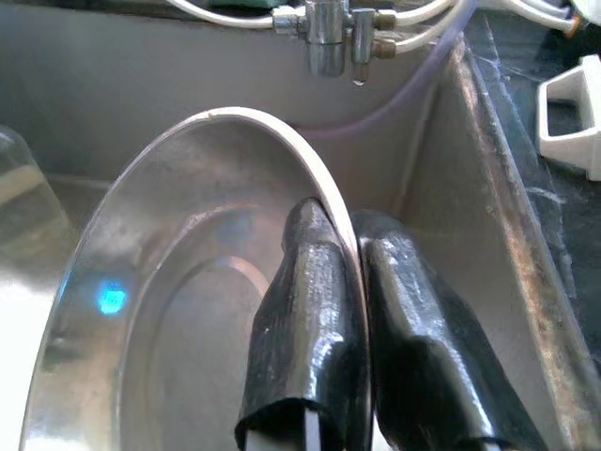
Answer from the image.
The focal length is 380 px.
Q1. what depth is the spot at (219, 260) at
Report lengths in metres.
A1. 0.175 m

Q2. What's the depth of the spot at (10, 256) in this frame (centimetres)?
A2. 43.2 cm

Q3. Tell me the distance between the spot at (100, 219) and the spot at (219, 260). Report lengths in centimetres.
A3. 6.7 cm

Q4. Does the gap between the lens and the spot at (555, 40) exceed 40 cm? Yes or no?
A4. no

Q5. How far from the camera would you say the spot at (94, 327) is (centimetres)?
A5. 18.6 cm

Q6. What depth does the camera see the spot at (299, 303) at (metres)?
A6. 0.059 m

